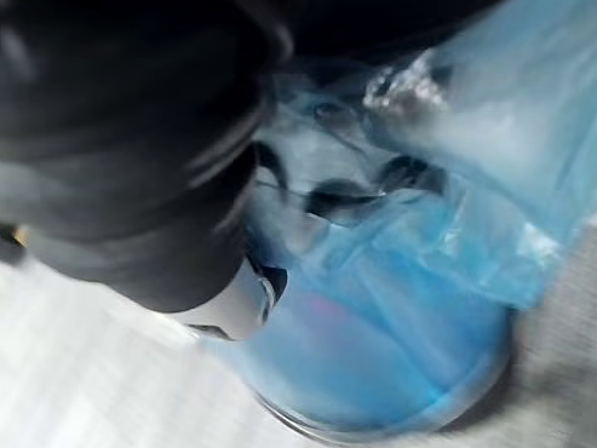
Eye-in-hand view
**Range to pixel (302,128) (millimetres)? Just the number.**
100

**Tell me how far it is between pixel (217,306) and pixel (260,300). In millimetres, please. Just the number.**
19

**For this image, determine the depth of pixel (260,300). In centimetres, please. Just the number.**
12.1

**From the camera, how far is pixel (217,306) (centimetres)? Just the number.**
10.6

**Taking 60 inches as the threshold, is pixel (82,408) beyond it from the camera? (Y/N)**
N.

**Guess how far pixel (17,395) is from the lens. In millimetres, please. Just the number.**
934

